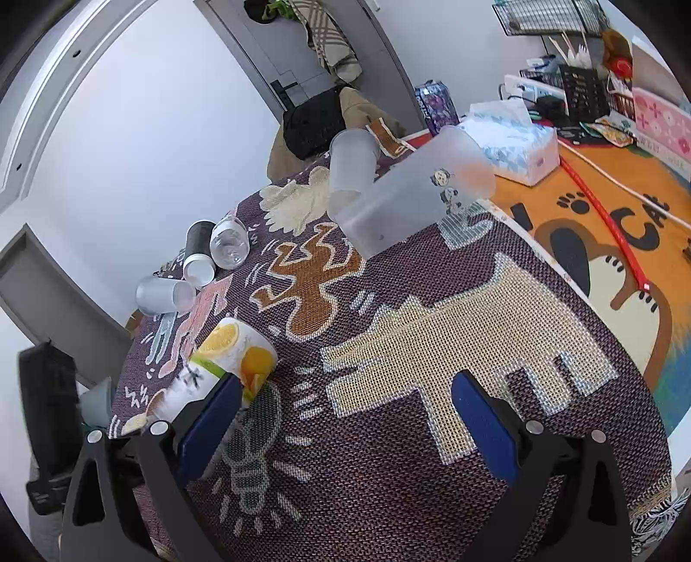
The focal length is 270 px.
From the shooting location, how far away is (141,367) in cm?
37.8

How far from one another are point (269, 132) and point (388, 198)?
5.409 feet

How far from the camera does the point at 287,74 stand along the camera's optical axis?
3.903 feet

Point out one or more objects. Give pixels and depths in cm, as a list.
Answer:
- frosted cups (402, 203): 23.0 cm

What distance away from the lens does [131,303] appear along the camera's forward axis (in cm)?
209.0

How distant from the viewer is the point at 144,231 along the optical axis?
167.8 centimetres

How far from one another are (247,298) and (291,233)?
0.132 metres

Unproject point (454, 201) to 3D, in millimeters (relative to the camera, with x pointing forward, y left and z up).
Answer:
(225, -103, 90)

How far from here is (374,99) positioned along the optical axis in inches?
54.41

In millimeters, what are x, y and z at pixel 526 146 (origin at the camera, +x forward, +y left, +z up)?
(205, -198, 163)

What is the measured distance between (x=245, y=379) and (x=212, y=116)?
1.830 metres

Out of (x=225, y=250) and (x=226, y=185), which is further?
(x=226, y=185)

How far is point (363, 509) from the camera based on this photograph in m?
0.124

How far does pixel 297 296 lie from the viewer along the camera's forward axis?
0.941 feet

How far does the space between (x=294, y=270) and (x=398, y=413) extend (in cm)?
22.1

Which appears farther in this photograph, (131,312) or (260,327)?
(131,312)

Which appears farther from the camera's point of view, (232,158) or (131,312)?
(131,312)

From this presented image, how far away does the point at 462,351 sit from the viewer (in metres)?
0.163
